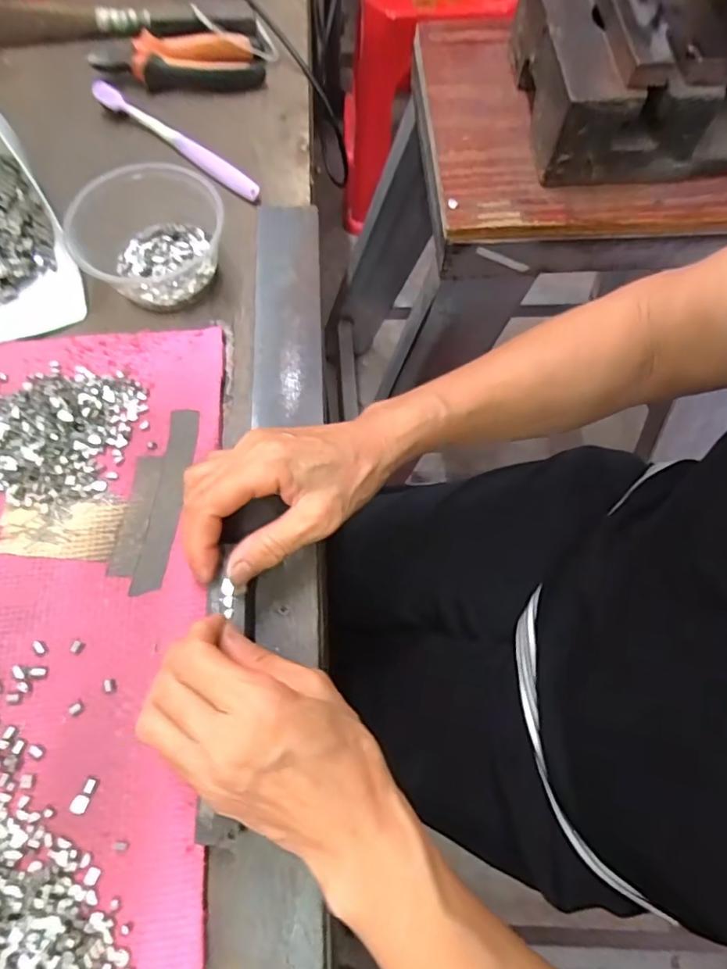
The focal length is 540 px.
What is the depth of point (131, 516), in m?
0.34
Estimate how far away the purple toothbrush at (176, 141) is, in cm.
45.7
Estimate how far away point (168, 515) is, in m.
0.34
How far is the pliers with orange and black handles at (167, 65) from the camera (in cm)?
48.8
